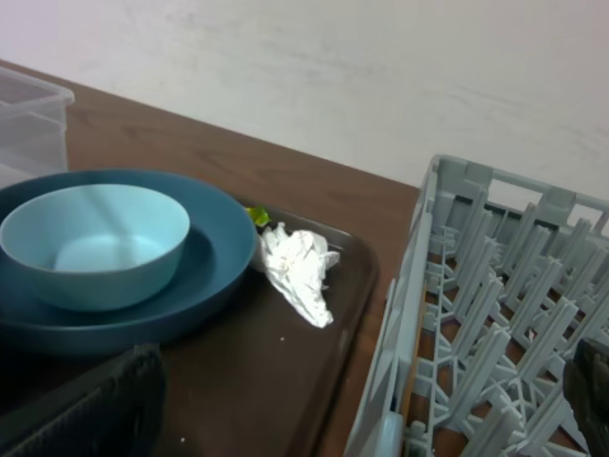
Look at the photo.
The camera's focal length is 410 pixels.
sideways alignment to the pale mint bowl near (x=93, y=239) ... 22.4cm left
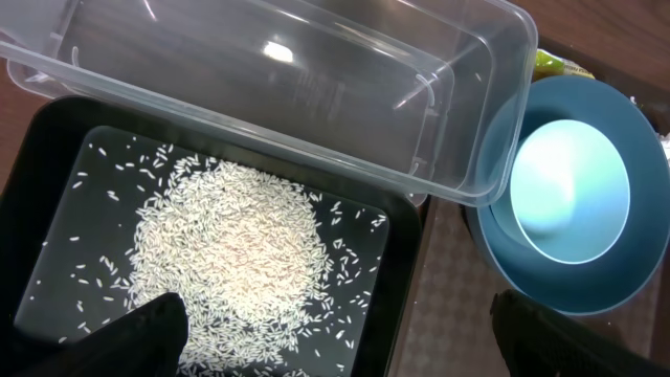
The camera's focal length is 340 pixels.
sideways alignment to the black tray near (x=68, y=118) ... 18.7cm left
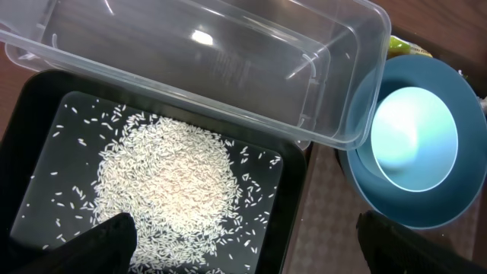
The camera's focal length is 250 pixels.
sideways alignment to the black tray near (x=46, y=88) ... 18.8cm left
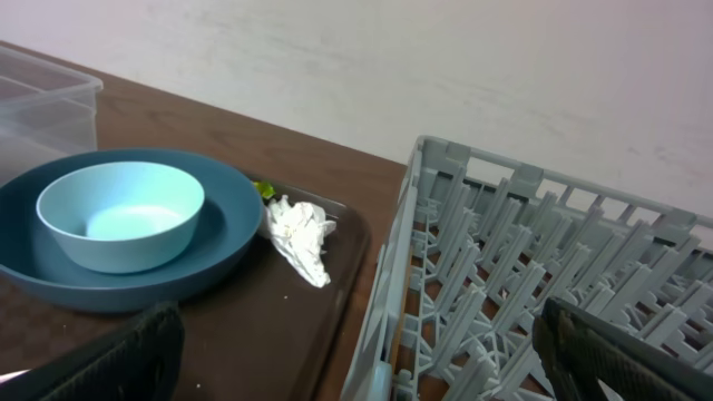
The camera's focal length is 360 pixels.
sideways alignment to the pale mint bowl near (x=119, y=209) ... 22.4cm left
